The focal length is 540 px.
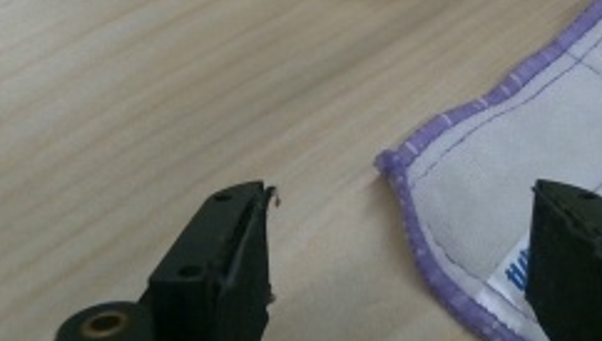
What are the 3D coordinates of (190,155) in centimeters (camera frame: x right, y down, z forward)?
(-3.1, -0.4, 15.7)

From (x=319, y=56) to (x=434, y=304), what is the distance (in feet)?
0.28

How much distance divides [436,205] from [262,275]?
7.3 cm

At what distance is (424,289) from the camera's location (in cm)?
13.6

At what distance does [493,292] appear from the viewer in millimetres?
135

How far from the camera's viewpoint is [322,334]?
13.2cm

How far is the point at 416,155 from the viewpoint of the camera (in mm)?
155

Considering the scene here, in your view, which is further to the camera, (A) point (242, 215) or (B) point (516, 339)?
(B) point (516, 339)

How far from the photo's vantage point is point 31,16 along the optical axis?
18.3 centimetres

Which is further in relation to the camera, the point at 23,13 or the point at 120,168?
the point at 23,13

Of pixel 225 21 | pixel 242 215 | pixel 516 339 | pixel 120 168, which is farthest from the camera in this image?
pixel 225 21

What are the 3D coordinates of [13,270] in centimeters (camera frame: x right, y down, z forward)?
(-7.1, 2.5, 14.2)

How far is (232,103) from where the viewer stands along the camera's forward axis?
16.5cm

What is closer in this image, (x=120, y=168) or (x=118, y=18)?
(x=120, y=168)

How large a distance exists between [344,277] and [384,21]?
89mm

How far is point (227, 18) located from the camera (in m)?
0.18

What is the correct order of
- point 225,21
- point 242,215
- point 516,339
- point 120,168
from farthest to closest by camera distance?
point 225,21 → point 120,168 → point 516,339 → point 242,215

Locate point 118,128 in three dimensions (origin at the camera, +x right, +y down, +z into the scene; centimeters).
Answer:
(-5.2, -1.2, 16.2)

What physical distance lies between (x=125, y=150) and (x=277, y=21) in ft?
0.21

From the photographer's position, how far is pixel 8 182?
15.4cm

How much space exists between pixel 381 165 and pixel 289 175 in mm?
26

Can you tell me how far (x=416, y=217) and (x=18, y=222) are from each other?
0.344 ft

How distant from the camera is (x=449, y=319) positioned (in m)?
0.13
